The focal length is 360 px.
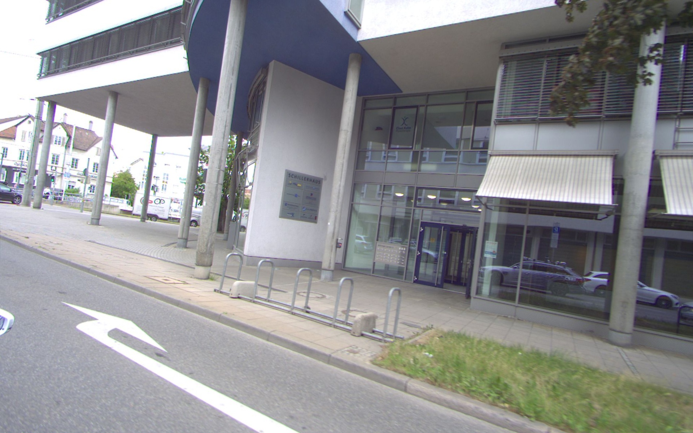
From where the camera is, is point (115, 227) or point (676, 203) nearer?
point (676, 203)

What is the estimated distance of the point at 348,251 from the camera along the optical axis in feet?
49.9

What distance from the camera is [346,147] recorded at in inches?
442

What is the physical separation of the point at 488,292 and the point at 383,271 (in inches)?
268

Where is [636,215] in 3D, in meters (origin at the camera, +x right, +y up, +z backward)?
(6.00, 0.21, -7.40)

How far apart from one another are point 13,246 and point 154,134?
21842 mm

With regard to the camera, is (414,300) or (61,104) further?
(61,104)

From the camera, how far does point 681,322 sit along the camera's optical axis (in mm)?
11137

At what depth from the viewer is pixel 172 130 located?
85.4 ft

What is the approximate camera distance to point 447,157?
13.0 m

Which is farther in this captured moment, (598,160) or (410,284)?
(410,284)

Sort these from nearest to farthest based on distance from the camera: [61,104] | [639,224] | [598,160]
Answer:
1. [639,224]
2. [598,160]
3. [61,104]

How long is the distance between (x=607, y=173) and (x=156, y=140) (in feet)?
99.1

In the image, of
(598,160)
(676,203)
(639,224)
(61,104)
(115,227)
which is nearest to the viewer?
(676,203)

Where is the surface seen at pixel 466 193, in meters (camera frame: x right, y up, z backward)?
(4.50, 1.17, -13.47)

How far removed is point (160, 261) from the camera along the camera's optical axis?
432 inches

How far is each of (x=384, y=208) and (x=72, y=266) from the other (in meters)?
11.5

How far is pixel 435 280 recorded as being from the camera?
15.2 meters

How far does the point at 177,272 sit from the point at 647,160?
1094 cm

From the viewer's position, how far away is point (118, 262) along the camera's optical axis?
9.08m

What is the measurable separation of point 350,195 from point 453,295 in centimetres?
578

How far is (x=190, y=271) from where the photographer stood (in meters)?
9.68

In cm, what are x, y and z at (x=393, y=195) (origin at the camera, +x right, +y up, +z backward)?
(206, 137, -1624)
